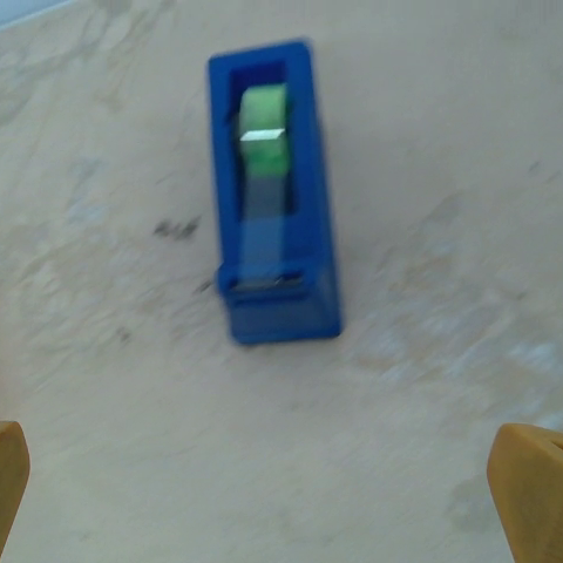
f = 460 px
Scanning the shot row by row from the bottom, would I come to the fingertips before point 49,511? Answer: No.
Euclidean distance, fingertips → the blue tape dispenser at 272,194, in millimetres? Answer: 143 millimetres.
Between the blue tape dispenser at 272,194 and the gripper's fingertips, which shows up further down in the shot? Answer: The gripper's fingertips.
